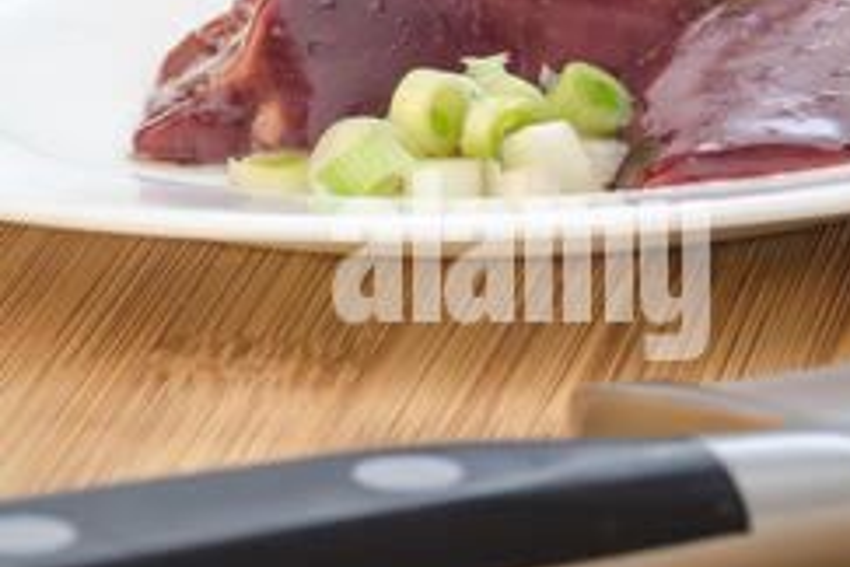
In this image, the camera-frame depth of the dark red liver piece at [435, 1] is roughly 65.0 cm.
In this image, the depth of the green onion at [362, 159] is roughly 61.2 cm.
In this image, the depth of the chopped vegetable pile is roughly 62.3 cm.
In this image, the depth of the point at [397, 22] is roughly 64.6 cm.
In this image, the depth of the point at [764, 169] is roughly 59.8 cm.
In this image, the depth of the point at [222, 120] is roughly 64.1 cm.
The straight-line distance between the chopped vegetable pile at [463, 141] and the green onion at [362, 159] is 1.8 cm.
